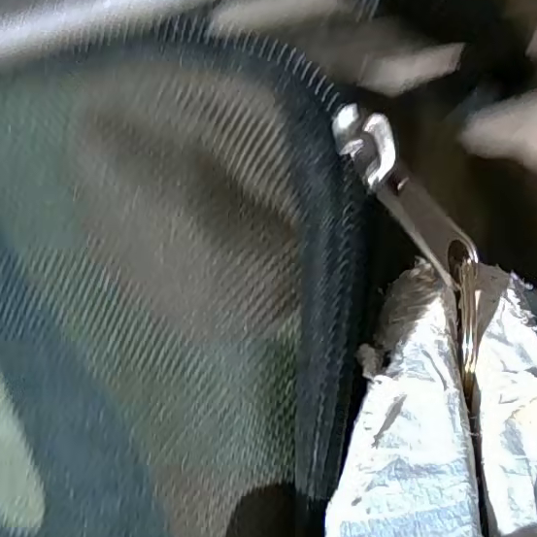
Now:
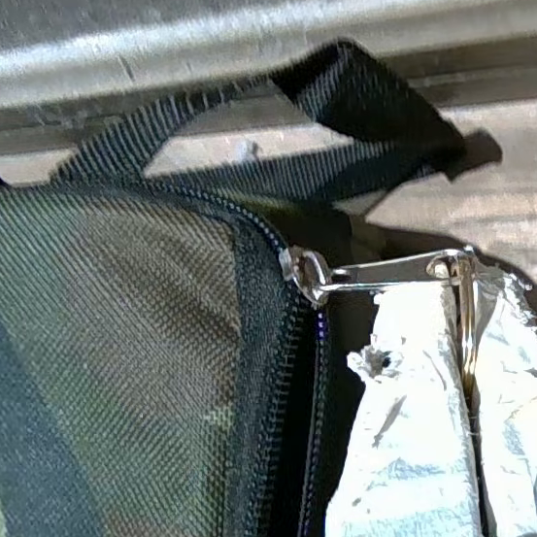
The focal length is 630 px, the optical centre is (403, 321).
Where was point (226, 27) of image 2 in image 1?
out of view
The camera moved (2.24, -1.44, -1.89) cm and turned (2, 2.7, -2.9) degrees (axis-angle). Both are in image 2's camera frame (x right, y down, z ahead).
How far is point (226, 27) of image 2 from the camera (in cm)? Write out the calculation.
Same point in image 1: out of view, so can't triangulate
Depth by eye: about 22.9 cm
